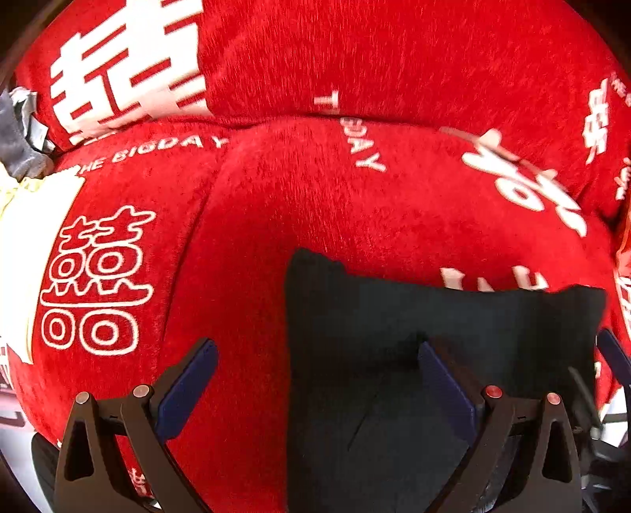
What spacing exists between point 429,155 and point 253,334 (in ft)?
0.972

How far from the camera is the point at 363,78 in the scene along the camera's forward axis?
0.232 metres

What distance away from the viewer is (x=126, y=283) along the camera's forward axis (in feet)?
0.613

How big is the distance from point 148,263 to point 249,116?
0.259 meters

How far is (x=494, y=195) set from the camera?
25.4 centimetres

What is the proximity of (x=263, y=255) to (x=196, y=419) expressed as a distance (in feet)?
0.487

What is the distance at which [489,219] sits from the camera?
23.0 centimetres

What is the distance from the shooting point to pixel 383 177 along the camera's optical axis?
9.64 inches

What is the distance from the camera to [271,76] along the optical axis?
0.241m

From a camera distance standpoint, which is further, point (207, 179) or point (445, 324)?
point (207, 179)

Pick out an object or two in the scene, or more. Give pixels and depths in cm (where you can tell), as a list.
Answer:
- cream cloth (35, 244)
- black pants (394, 316): 12.6 cm
- red sofa cover (316, 189): 23.2 cm

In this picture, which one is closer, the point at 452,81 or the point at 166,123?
the point at 452,81

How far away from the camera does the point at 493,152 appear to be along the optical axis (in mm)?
298

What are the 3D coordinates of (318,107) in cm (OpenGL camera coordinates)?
(0.1, 22.5, -28.5)

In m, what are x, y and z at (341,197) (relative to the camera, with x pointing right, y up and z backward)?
(0.023, 0.069, -0.227)

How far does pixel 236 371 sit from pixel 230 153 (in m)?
0.278

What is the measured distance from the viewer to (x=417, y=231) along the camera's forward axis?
21.2cm

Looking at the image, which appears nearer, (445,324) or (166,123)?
(445,324)
